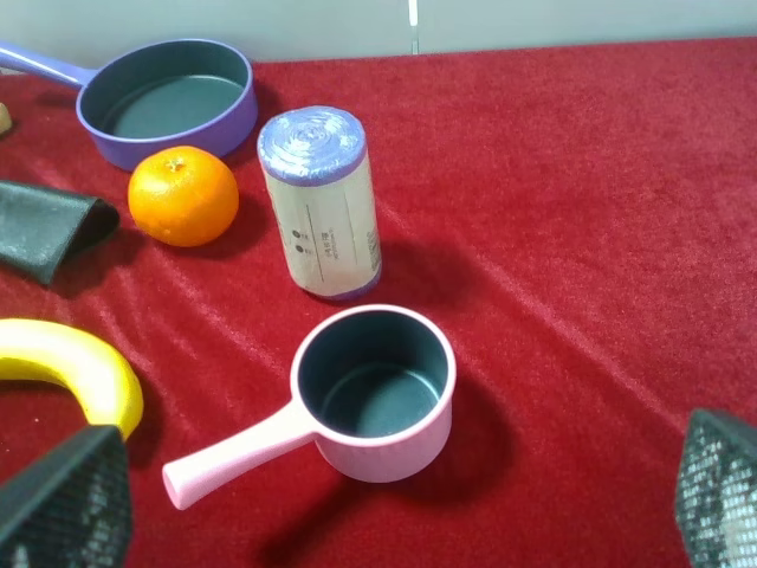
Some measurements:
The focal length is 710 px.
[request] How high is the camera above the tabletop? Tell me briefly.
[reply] It's 36.5 cm up.
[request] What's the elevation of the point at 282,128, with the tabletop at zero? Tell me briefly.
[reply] Its height is 11.4 cm.
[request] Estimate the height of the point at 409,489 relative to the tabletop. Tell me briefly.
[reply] It's 0.0 cm up.
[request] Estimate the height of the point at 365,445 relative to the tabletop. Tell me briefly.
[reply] It's 5.3 cm up.
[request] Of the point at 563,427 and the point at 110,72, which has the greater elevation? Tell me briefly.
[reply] It's the point at 110,72.
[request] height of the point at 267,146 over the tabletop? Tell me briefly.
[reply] It's 11.2 cm up.
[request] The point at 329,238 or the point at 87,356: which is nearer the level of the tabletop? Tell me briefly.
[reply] The point at 87,356 is lower.
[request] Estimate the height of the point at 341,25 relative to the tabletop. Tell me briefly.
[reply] It's 2.5 cm up.
